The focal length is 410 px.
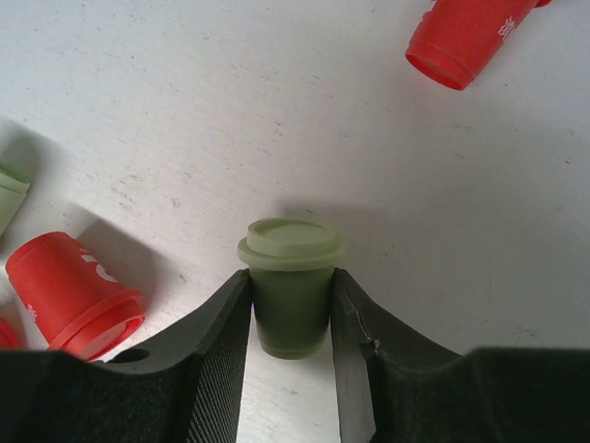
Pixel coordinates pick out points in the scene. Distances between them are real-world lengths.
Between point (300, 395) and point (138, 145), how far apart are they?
0.111m

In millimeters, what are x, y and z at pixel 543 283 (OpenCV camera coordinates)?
(95, 24, 154)

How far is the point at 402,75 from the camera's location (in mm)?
149

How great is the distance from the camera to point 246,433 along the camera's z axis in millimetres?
156

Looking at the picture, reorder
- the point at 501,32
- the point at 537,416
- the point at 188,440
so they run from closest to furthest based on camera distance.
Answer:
the point at 537,416 < the point at 188,440 < the point at 501,32

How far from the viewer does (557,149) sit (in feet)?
0.496

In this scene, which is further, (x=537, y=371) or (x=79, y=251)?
(x=79, y=251)

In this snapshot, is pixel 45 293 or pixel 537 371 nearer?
pixel 537 371

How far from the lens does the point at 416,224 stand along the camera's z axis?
15.4 centimetres

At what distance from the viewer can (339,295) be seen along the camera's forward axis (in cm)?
11.7

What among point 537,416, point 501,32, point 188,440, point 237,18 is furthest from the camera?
point 237,18

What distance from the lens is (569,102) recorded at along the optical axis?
0.150 metres

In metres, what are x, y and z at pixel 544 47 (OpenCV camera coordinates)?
(0.091, -0.063, 0.149)

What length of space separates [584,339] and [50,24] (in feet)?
0.764

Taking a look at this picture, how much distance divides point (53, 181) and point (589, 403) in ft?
0.552

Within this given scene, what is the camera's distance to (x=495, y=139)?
0.151 metres

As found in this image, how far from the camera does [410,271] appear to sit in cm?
15.5

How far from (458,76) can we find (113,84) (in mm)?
120

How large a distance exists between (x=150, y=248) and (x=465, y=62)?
12.6 centimetres

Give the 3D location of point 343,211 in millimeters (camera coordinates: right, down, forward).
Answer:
(18, -4, 153)

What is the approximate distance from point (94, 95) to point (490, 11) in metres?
0.136

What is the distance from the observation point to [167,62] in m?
0.148

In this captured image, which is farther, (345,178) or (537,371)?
(345,178)
